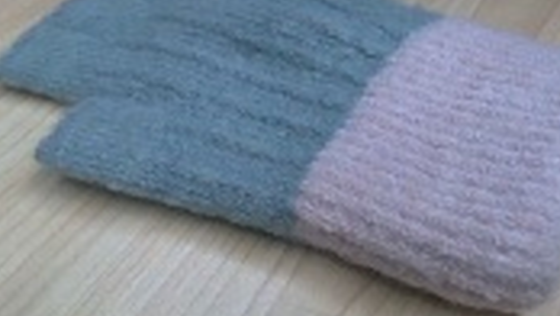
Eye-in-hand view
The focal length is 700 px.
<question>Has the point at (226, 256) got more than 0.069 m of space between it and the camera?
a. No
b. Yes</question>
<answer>b</answer>
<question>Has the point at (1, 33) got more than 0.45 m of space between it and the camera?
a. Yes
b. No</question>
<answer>b</answer>
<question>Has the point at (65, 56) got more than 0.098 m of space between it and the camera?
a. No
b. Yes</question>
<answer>b</answer>
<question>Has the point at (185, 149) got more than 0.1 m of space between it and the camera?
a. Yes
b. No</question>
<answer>a</answer>
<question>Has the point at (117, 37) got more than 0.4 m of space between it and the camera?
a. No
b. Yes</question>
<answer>a</answer>
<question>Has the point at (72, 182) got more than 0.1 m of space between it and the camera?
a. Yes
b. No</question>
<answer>a</answer>
